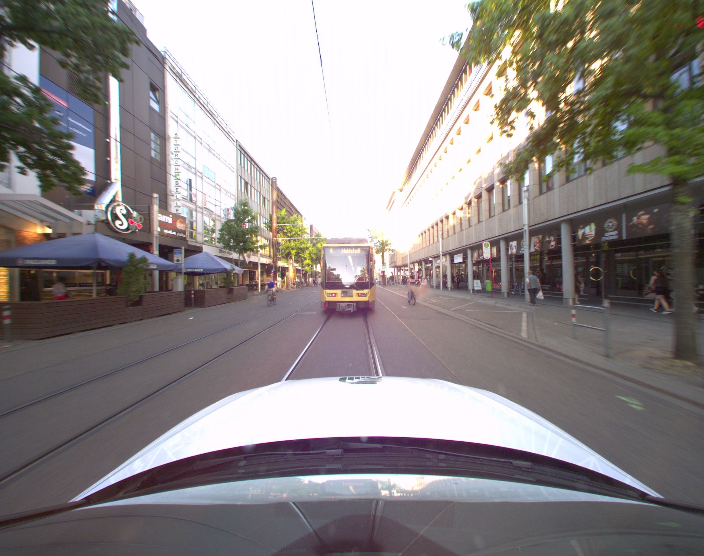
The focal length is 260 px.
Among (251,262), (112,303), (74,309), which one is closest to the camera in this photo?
(74,309)

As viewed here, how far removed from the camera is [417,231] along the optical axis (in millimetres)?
39120

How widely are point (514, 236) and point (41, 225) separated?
942 inches

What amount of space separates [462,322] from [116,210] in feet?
51.5

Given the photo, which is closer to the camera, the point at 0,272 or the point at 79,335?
the point at 79,335

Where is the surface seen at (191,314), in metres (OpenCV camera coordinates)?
(-7.69, 1.74, 12.22)

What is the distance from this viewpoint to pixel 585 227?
10911 mm

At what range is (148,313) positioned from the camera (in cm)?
1066

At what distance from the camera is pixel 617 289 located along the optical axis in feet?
42.4

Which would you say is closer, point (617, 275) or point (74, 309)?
point (74, 309)

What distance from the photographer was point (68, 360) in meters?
5.28

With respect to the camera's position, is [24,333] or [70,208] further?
[70,208]

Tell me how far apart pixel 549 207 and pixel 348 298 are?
10600 millimetres

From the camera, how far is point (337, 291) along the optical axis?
1009 centimetres

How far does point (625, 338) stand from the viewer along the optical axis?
622 cm

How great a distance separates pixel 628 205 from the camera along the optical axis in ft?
31.4

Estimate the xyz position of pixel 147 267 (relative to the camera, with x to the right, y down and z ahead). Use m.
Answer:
(-8.05, -0.34, 10.10)

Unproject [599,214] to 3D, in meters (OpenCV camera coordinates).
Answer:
(10.02, -2.54, 10.89)

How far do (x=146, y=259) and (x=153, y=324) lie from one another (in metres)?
2.50

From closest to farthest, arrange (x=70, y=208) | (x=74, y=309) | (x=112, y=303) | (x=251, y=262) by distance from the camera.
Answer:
(x=74, y=309)
(x=112, y=303)
(x=70, y=208)
(x=251, y=262)

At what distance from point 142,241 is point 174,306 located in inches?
178

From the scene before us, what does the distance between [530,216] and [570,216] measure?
8.18 ft

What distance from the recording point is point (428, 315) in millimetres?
11066
